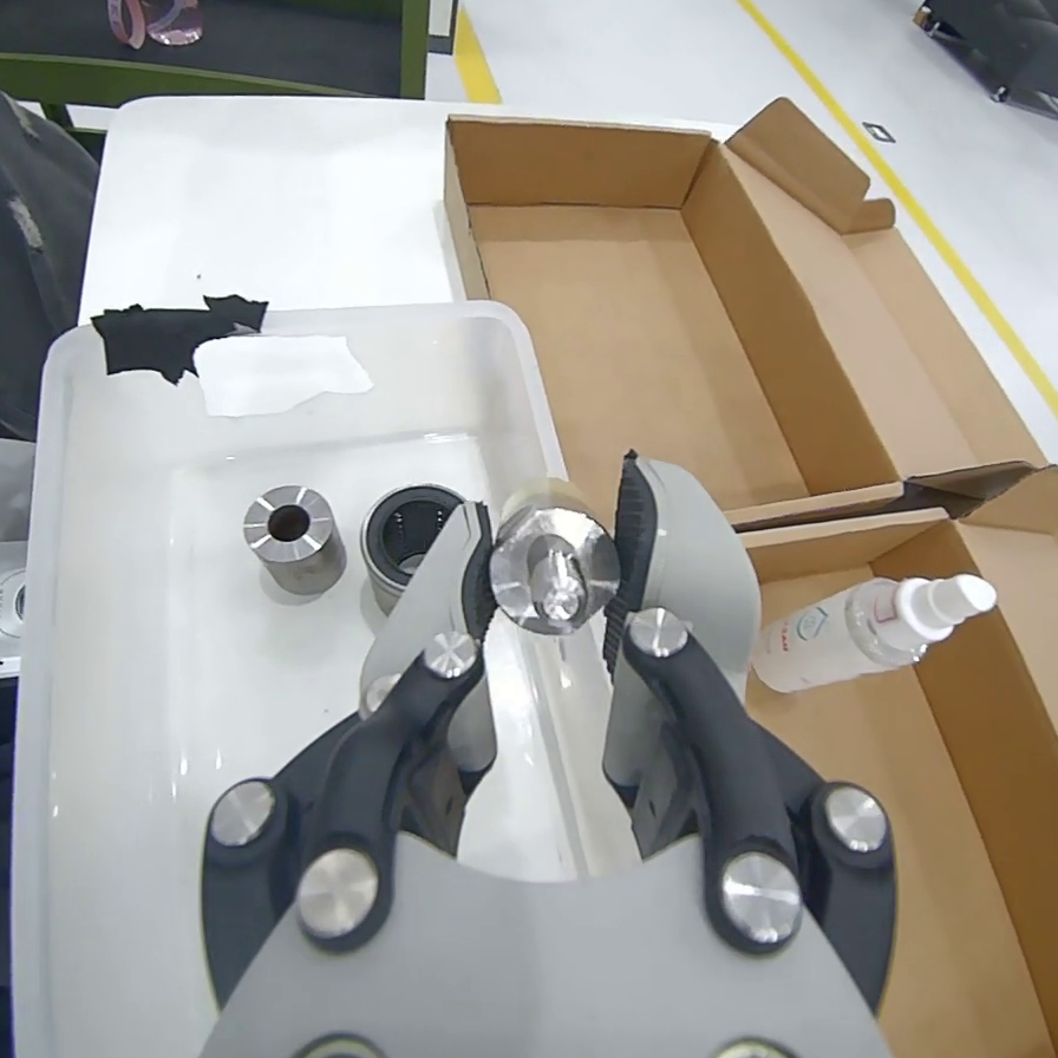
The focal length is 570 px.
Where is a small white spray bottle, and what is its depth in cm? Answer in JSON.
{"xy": [866, 625], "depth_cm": 24.1}
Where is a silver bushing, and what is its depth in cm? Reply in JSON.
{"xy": [292, 536], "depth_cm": 27.0}
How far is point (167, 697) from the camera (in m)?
0.259
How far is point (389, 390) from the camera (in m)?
0.302
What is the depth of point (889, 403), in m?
0.379
